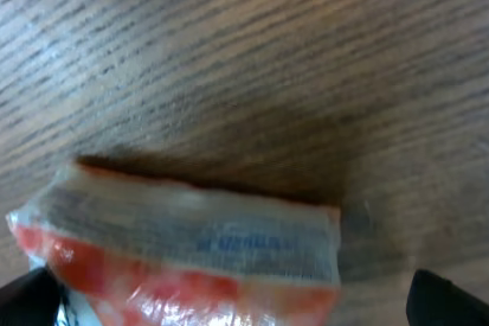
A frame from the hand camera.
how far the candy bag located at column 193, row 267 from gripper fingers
2.2 cm, roughly.
